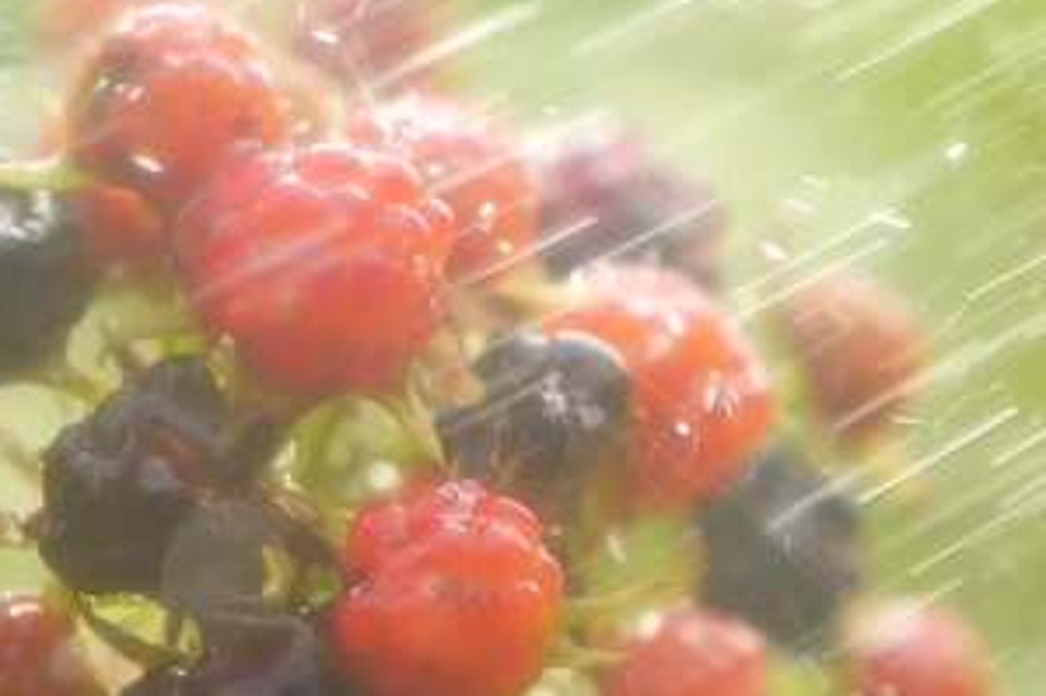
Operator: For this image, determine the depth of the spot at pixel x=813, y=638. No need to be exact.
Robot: 29 cm
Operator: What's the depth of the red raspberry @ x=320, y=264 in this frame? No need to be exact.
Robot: 26 cm
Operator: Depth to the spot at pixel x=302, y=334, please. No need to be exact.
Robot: 26 cm
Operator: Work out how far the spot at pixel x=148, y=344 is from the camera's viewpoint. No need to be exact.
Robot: 26 cm
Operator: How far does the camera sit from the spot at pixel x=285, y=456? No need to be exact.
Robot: 26 cm
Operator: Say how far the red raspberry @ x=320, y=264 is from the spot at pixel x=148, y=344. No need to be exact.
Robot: 1 cm
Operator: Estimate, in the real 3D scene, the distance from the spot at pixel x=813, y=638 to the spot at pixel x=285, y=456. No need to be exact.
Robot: 4 cm
